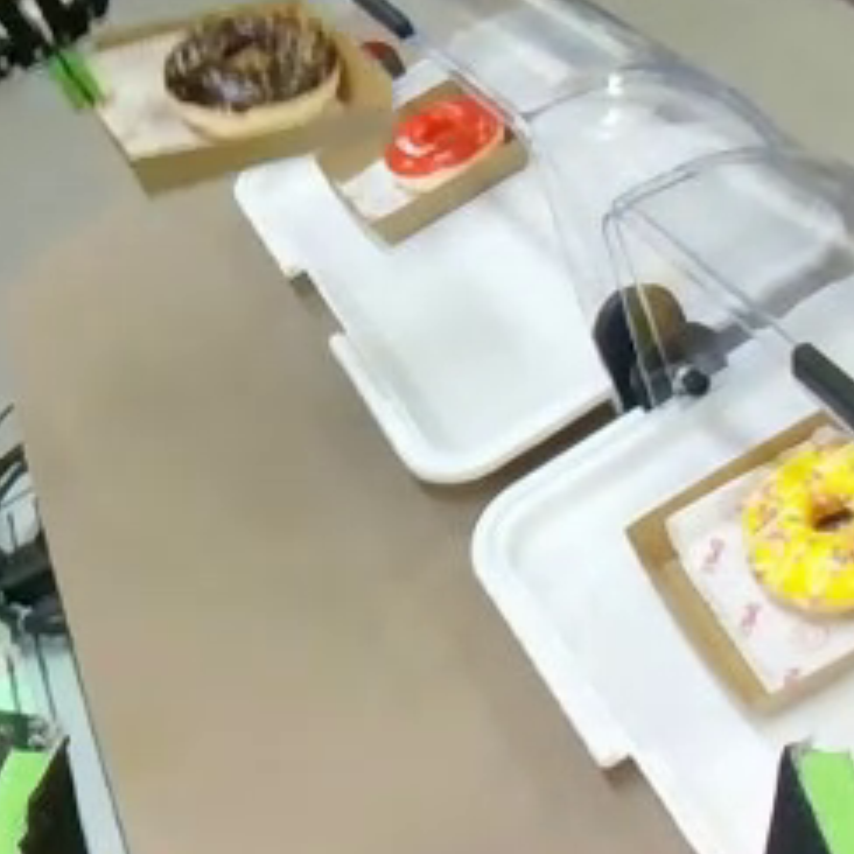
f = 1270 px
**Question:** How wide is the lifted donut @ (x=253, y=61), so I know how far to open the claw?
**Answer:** Just about 9.0cm.

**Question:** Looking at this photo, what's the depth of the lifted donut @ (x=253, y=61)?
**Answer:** Roughly 63.3cm.

